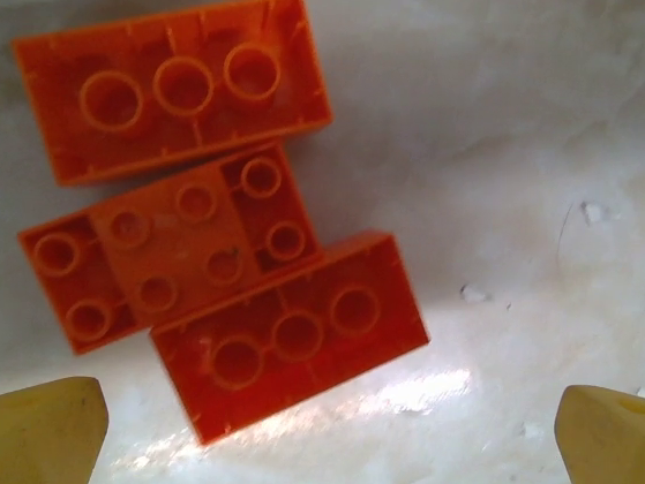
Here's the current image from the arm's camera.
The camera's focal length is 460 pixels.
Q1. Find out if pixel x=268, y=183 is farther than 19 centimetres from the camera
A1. No

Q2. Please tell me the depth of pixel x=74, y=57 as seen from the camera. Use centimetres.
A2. Approximately 9.9 centimetres

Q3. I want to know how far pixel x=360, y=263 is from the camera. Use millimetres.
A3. Approximately 117 millimetres

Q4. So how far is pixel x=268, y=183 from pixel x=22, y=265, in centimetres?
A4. Approximately 6.9 centimetres

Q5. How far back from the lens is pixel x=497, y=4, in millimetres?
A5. Approximately 138 millimetres

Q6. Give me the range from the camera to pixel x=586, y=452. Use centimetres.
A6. Approximately 8.4 centimetres

